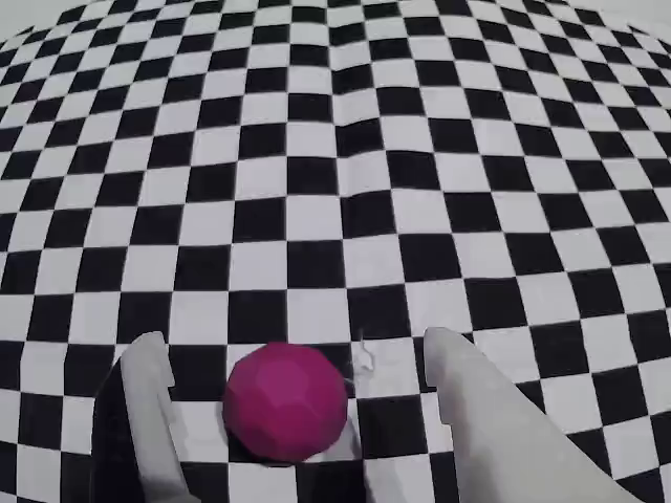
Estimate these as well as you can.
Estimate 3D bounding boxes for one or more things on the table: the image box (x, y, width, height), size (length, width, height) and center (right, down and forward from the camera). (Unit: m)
magenta faceted ball: [223, 343, 124, 119]; [0.032, 0.029, 0.033]; [-0.014, 0.044, 0.153] m

